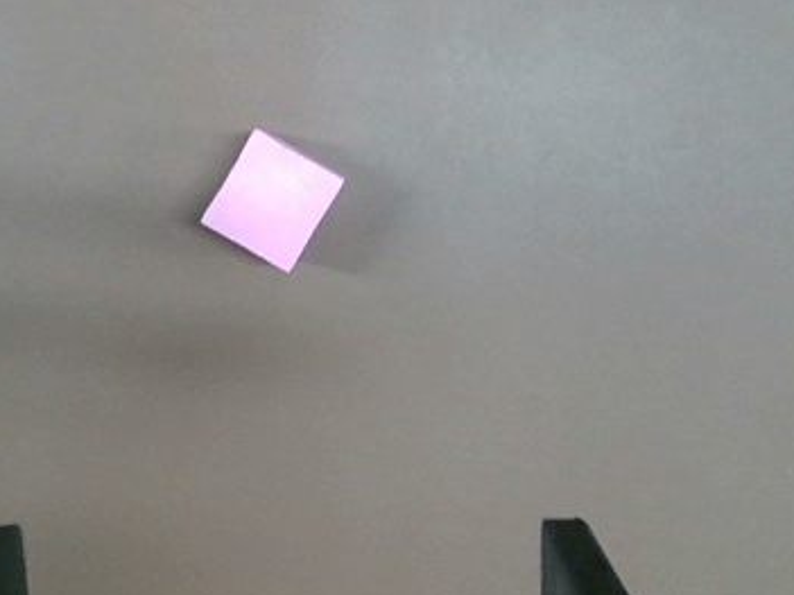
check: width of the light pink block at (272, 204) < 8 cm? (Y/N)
Y

